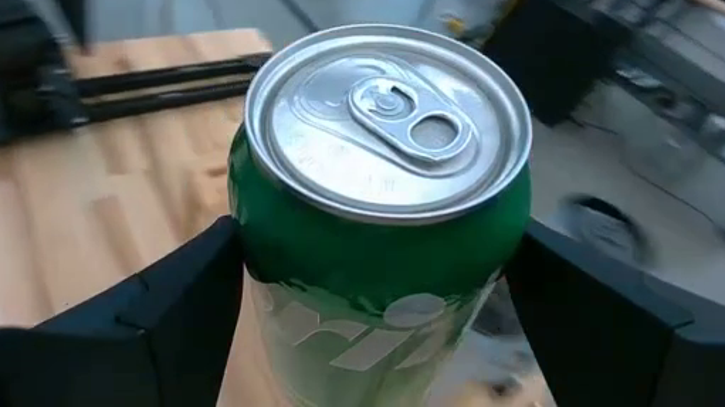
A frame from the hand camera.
The width of the can lid is 5.3 cm.
